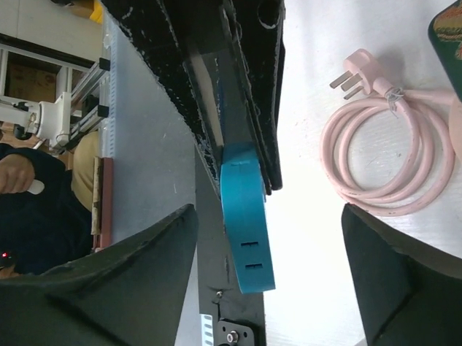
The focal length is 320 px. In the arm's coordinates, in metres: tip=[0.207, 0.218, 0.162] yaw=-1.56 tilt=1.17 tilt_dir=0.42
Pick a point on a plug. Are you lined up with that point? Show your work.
Plug: pixel (364, 70)
Spot straight below the gripper: (270, 211)
Error right in the image ~ -0.007 m, after correcting for the viewing angle (in raw pixels, the point is right of the landing spot)
Error up in the image ~ 0.112 m
Image right, in the arm's axes = (cos(yaw), sin(yaw)) = (cos(-1.56), sin(-1.56)) = (0.011, -1.000)
Image up, in the arm's axes = (-sin(yaw), cos(yaw)) = (1.000, 0.011)
Move = error right * image right + error up * image up = -0.007 * (0.011, -1.000) + 0.112 * (1.000, 0.011) = (0.112, 0.008) m
Target = tip + move = (0.207, 0.218) + (0.112, 0.008) = (0.319, 0.226) m
Distance to move = sqrt(0.112**2 + 0.008**2) = 0.112 m
Lined up (within 0.02 m)? 0.112 >= 0.02, so no
